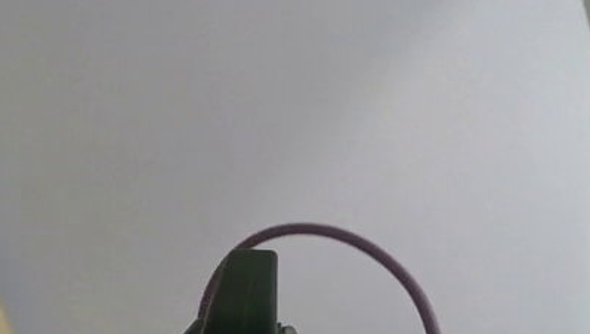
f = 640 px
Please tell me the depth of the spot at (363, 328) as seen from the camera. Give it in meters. 0.864 m
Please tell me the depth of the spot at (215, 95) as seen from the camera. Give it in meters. 0.875 m
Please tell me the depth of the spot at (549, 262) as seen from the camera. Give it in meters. 0.896 m
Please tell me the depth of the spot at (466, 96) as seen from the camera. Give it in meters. 0.908 m
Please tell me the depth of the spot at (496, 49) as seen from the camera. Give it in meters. 0.917 m
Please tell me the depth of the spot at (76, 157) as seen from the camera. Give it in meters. 0.856 m
